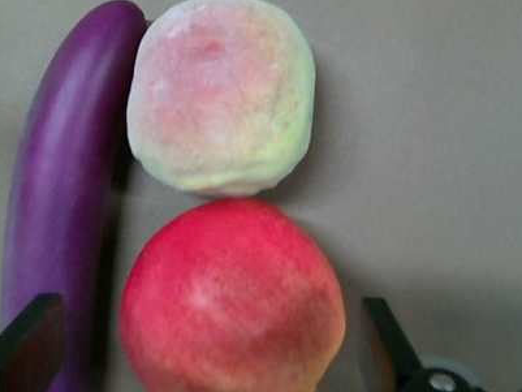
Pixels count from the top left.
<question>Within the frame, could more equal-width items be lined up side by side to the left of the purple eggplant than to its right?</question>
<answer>no</answer>
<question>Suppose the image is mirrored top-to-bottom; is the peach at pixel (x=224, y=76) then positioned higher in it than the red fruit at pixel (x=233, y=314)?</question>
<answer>no</answer>
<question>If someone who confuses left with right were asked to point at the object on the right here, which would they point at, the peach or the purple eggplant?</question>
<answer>the purple eggplant</answer>
